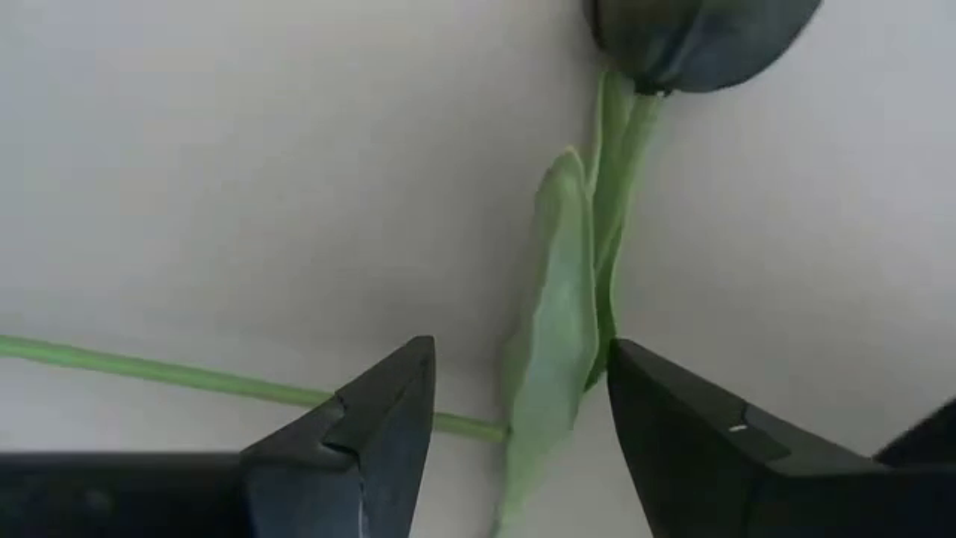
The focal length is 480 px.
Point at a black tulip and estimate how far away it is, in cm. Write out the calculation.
Location: (699, 38)
Opposite edges: (598, 47), (789, 47)
Span in the image = 789 - 598 = 191 px
Real span ≈ 3.2 cm
Depth = focal length · real span / span in the image = 480 · 3.2 / 191 = 8.0 cm
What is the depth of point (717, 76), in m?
0.082
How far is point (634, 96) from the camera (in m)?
0.092
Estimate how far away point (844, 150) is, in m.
0.097
